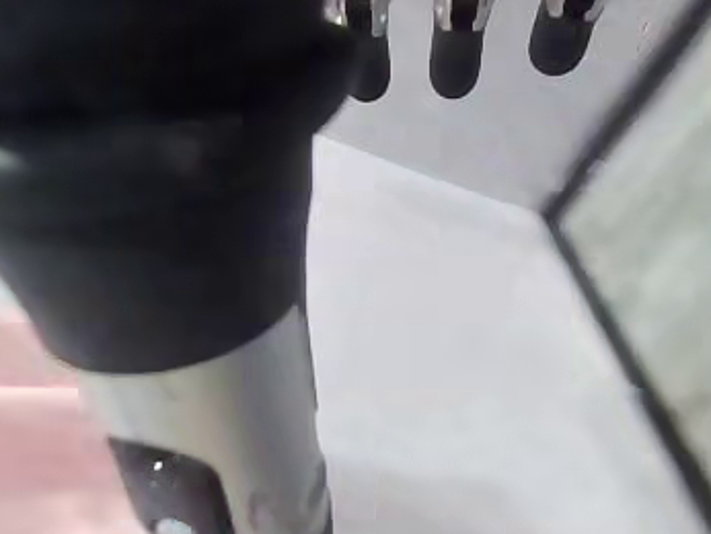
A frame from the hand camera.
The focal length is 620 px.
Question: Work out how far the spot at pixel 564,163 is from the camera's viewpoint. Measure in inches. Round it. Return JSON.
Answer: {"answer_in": 43}

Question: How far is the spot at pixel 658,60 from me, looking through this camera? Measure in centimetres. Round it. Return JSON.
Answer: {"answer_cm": 101}

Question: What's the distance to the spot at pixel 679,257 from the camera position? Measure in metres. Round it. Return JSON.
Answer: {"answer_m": 1.08}

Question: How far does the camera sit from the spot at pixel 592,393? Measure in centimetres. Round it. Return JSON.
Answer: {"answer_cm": 96}

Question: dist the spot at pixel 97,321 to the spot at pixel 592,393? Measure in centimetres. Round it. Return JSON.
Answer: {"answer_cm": 100}

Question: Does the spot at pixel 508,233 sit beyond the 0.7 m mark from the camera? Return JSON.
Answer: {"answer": true}

